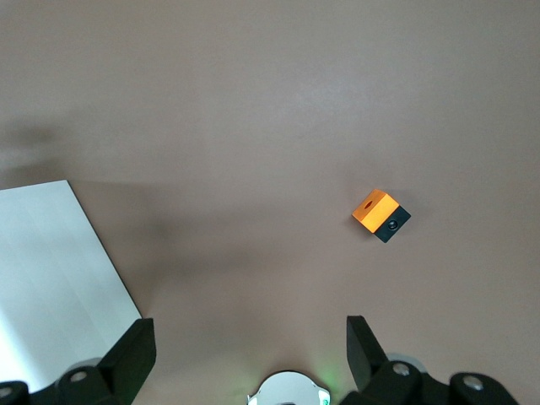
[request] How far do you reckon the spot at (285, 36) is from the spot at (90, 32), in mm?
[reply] Around 374 mm.
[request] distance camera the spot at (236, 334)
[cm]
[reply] Looks like 72.9 cm.
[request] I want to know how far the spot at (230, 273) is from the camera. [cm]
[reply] Depth: 70.4 cm.
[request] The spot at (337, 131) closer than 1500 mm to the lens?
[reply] Yes
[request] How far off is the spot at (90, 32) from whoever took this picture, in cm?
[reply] Somewhere near 62.1 cm.
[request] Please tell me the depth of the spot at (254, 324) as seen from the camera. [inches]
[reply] Close to 28.5 in.
